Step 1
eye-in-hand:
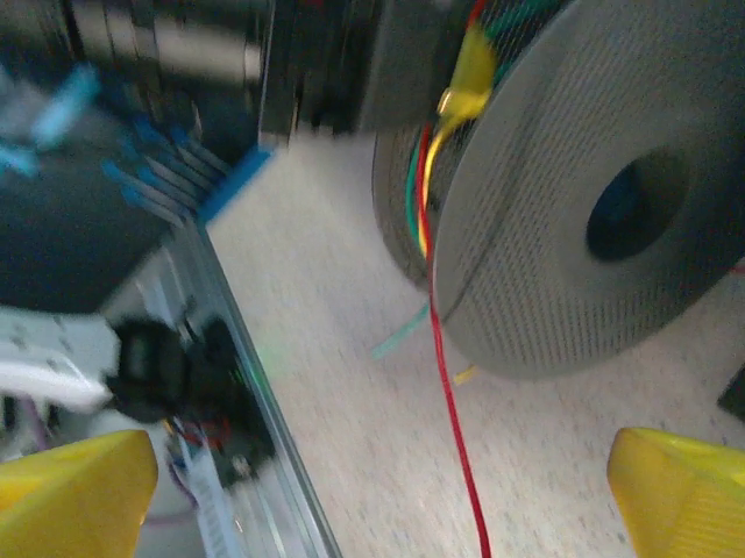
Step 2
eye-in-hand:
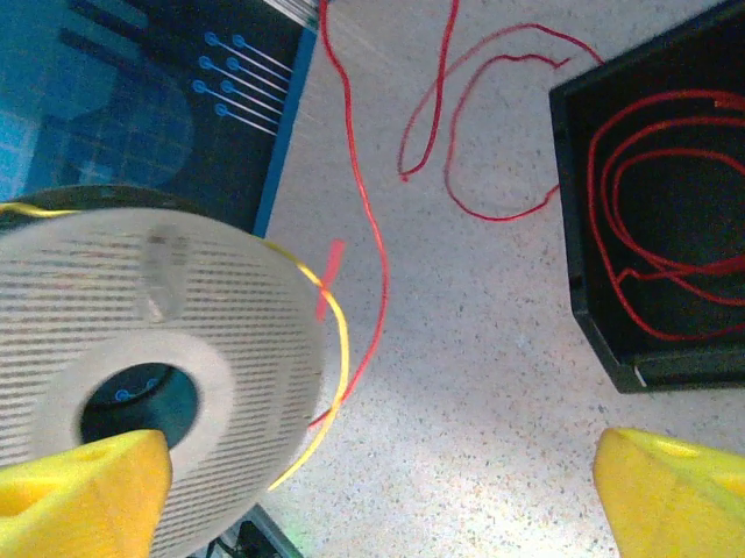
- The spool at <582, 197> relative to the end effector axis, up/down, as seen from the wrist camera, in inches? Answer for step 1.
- It's 1.0 inches up.
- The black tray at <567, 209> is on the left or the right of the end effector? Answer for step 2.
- Right, that's it.
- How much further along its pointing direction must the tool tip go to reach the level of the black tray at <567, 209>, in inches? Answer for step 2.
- Close to 7.1 inches.
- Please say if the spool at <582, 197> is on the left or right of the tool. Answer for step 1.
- right
